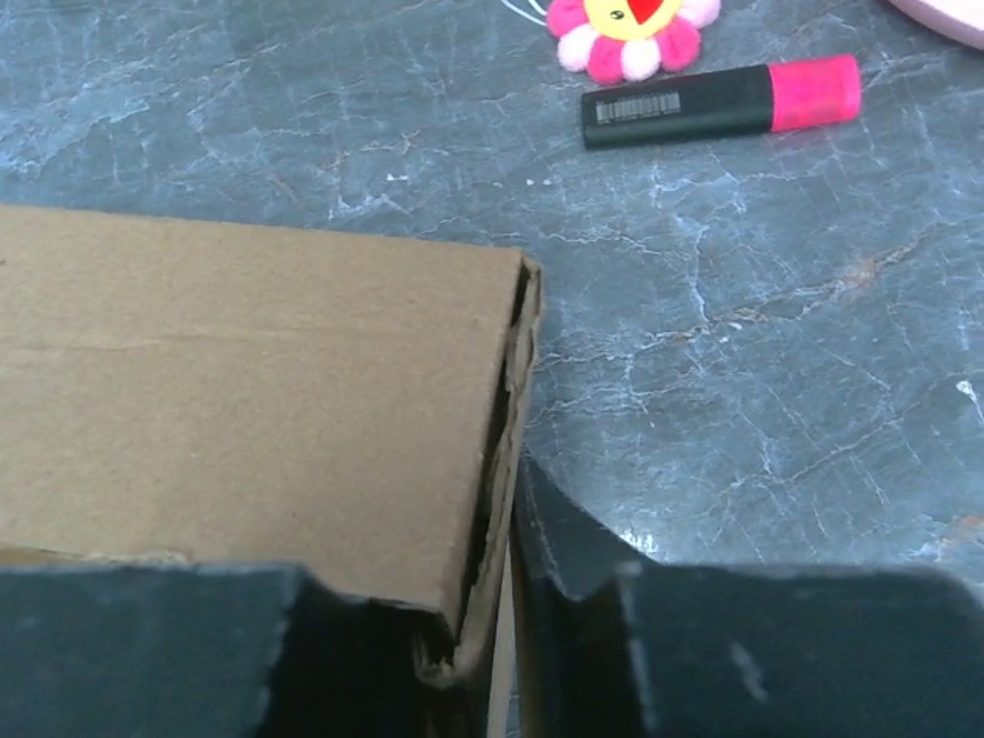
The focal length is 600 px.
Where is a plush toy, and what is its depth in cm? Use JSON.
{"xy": [612, 39], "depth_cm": 24.4}
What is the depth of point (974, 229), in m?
0.23
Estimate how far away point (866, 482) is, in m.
0.22
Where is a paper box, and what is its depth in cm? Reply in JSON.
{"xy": [226, 392], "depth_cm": 10.6}
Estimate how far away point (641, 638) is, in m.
0.03
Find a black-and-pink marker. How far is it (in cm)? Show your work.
Pixel: (766, 99)
Edge pixels: (581, 120), (859, 87)
Size in the image = √((859 − 581)² + (120 − 87)²) = 280 px
Actual size ≈ 10.5 cm
Depth = focal length × actual size ÷ size in the image = 600 × 10.5 ÷ 280 = 22.5 cm
